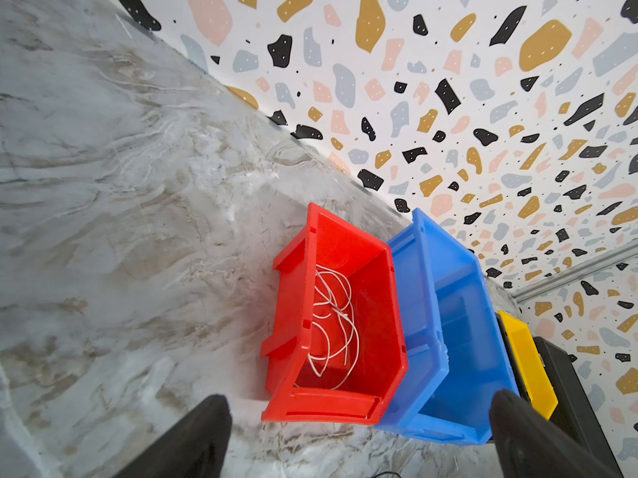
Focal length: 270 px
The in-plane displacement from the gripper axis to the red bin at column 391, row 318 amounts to 1.3 inches right and 4.0 inches down.
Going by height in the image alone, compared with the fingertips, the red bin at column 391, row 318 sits higher.
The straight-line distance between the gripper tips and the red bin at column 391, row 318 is 7.7 inches.
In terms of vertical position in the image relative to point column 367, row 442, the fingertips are further up.
